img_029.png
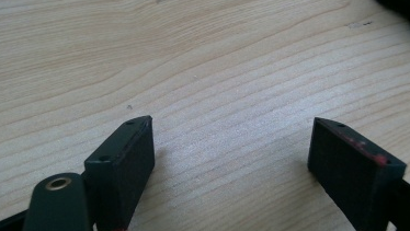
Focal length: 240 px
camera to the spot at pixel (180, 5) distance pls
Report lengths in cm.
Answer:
Roughly 15.9 centimetres
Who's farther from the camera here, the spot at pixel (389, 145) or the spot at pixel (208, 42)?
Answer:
The spot at pixel (208, 42)
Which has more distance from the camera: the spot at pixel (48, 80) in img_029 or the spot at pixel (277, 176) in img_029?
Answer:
The spot at pixel (48, 80) in img_029
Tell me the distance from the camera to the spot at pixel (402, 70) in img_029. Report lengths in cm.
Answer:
Roughly 13.1 centimetres
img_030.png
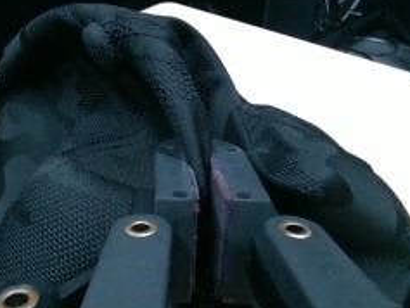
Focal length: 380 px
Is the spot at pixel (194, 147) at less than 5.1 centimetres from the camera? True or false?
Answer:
False
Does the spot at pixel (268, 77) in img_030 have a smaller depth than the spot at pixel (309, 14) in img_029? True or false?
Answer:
False
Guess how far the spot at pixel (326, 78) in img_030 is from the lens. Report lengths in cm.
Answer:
Roughly 46.3 centimetres
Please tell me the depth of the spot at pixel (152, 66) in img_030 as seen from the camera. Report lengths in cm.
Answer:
Roughly 11.5 centimetres
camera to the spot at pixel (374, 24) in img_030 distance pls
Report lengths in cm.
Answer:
Roughly 182.8 centimetres
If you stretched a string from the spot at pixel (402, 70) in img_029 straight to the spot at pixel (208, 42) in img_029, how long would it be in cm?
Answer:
Roughly 11.2 centimetres
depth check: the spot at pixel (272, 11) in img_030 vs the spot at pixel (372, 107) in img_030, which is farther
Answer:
The spot at pixel (272, 11) in img_030
